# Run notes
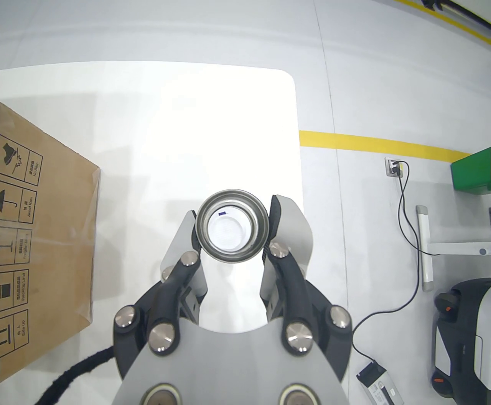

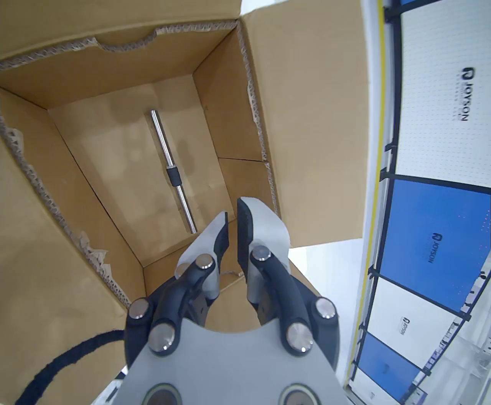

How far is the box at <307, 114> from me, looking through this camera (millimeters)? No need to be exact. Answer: The depth is 211 mm.
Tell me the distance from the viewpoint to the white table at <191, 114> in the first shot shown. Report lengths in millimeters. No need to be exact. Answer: 308 mm.
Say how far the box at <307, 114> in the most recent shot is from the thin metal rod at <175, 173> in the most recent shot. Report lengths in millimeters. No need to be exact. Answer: roughly 229 mm
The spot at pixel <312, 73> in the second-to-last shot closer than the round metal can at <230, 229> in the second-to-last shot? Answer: no
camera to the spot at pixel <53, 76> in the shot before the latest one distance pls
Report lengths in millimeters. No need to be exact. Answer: I'd say 297 mm.
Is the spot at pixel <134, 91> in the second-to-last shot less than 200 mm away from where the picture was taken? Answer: no
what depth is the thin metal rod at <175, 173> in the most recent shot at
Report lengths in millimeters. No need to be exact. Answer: Approximately 326 mm.
